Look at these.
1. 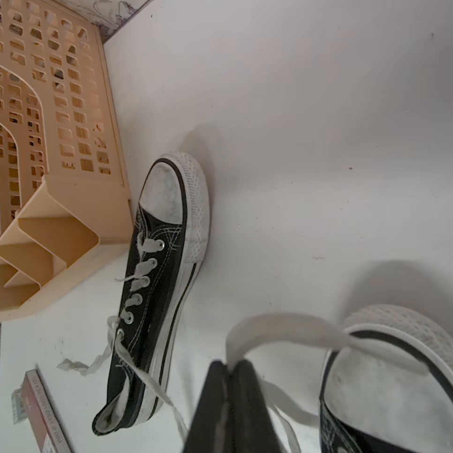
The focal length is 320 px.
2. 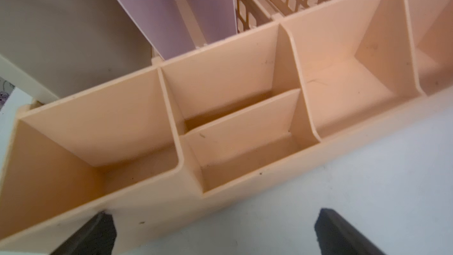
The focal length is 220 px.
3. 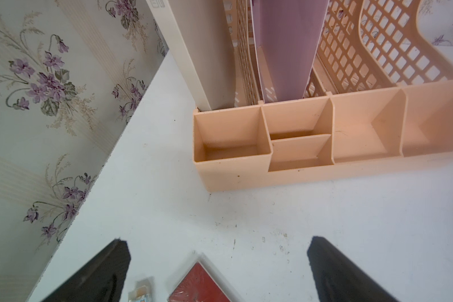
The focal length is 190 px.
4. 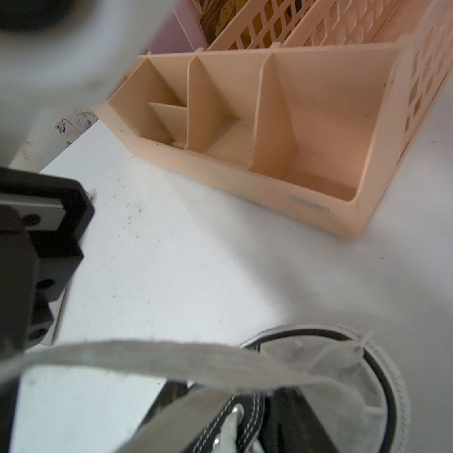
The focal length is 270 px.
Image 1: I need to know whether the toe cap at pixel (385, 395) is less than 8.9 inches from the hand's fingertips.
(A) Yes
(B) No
A

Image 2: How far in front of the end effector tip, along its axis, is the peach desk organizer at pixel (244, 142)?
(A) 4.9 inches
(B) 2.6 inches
B

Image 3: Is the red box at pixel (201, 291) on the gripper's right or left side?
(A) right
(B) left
B

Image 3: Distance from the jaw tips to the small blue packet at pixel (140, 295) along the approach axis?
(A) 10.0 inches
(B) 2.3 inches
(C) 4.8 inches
B

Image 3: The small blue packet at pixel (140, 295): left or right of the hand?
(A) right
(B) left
B

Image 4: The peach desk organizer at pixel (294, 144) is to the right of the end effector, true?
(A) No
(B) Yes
B

